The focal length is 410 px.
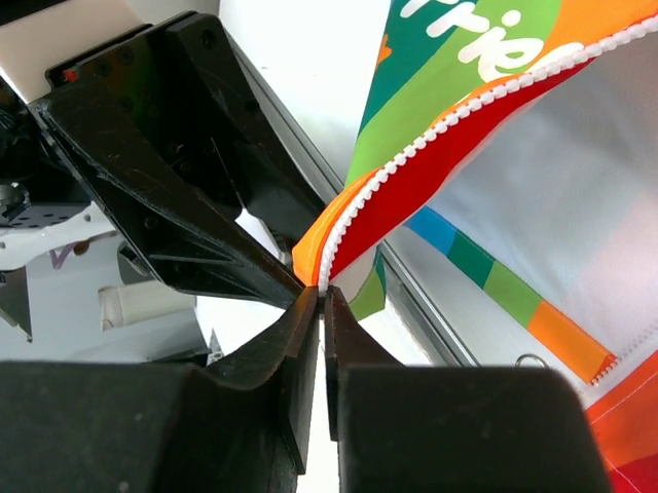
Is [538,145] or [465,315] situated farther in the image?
[465,315]

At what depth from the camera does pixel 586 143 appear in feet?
0.60

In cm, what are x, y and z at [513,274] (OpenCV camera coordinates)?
(9.8, 1.7, 22.5)

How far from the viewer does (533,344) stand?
0.732 feet

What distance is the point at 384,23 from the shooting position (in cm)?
27.7

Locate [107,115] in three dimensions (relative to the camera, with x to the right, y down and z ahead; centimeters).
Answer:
(-8.2, -4.5, 14.2)

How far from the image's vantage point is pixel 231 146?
181 mm

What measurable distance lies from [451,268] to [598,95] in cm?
12.8

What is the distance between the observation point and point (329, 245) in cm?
13.9

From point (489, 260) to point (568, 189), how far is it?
61 millimetres

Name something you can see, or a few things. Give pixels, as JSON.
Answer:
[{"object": "zipper teeth", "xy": [494, 98]}]

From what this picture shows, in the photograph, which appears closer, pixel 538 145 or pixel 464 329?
pixel 538 145

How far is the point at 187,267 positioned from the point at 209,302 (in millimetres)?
668

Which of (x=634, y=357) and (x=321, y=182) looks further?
(x=321, y=182)

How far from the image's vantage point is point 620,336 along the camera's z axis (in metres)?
0.18

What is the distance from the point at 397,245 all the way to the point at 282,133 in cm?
19.5

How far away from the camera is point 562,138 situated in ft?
0.62

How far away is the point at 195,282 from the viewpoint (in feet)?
0.63
